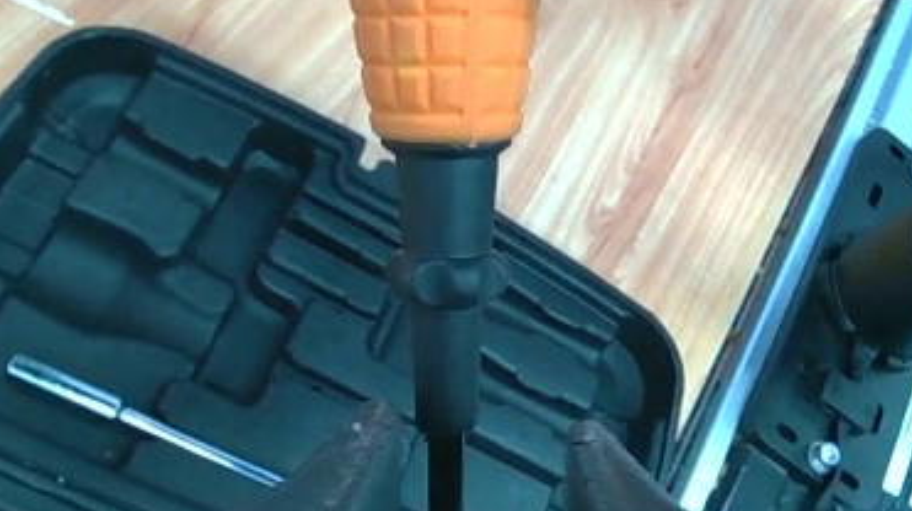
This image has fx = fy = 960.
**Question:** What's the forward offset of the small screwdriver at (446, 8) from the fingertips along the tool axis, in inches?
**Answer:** 0.8 inches

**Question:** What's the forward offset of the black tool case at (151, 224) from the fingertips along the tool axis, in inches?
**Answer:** 5.4 inches

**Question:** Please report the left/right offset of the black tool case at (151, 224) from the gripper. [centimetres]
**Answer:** 11.0 centimetres left

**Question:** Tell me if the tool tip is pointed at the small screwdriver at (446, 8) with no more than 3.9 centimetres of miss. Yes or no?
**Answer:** No

